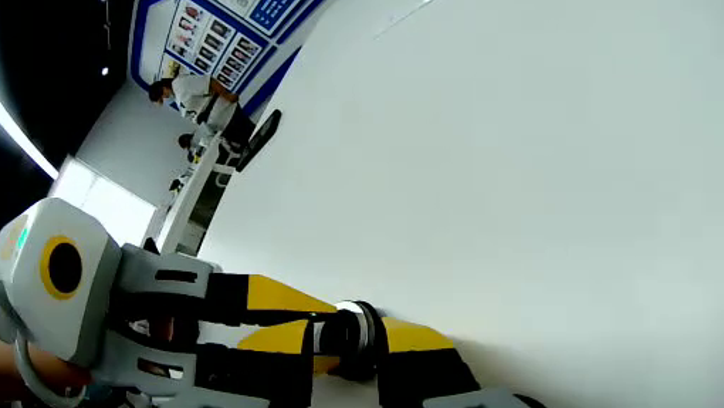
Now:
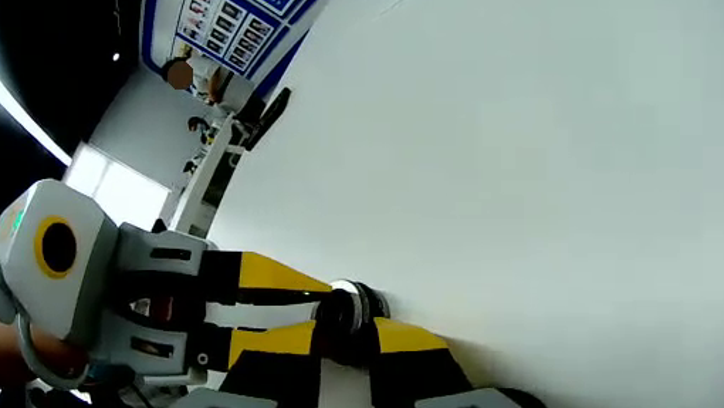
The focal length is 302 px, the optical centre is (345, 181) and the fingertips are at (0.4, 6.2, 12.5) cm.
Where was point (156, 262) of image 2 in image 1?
[161, 283]
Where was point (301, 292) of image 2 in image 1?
[308, 313]
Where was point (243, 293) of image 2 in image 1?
[250, 315]
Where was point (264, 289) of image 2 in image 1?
[272, 310]
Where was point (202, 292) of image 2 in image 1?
[209, 314]
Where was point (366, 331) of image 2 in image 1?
[372, 347]
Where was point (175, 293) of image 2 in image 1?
[178, 314]
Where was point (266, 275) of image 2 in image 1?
[274, 297]
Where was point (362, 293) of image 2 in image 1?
[367, 312]
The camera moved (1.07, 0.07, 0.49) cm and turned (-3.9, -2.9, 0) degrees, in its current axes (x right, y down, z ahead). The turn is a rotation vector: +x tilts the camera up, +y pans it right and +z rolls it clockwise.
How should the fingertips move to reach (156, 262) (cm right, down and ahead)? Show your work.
In image 1: (161, 283)
Lens distortion: noticeable, but triangulation still works here
Without the rotation = (161, 283) rotated by (3.9, 2.9, 0) degrees = (185, 258)
Disparity in x = 185 − 156 = 29 px
Pixels from centre = 185 − 345 = -160 px
Depth = (focal length × move right − pixels from centre × move ahead) ÷ disparity = (302 × 1.07 − (-160) × 0.49) ÷ 29 = (323.14 − (-78.4)) ÷ 29 = 401.54 ÷ 29 = 13.8 cm
Right of the camera ≈ -10.3 cm
Down from the camera ≈ 4.4 cm
From the fingertips = (right, down, depth) − fingertips = (-10.3, 4.4, 13.8) − (0.4, 6.2, 12.5) = (-10.7, -1.8, 1.3) cm
Would the fingertips close on that exact spot? no
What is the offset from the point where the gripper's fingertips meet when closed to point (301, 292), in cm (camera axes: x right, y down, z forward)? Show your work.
In image 1: (308, 313)
Lens distortion: small
Without the rotation = (308, 313) rotated by (3.9, 2.9, 0) degrees = (324, 289)
Disparity in x = 324 − 301 = 23 px
Pixels from centre = 324 − 345 = -21 px
Depth = (focal length × move right − pixels from centre × move ahead) ÷ disparity = (302 × 1.07 − (-21) × 0.49) ÷ 23 = (323.14 − (-10.29)) ÷ 23 = 333.43 ÷ 23 = 14.5 cm
Right of the camera ≈ -2.2 cm
Down from the camera ≈ 5.6 cm
From the fingertips = (right, down, depth) − fingertips = (-2.2, 5.6, 14.5) − (0.4, 6.2, 12.5) = (-2.6, -0.6, 2.0) cm
Would the fingertips close on that exact spot? no
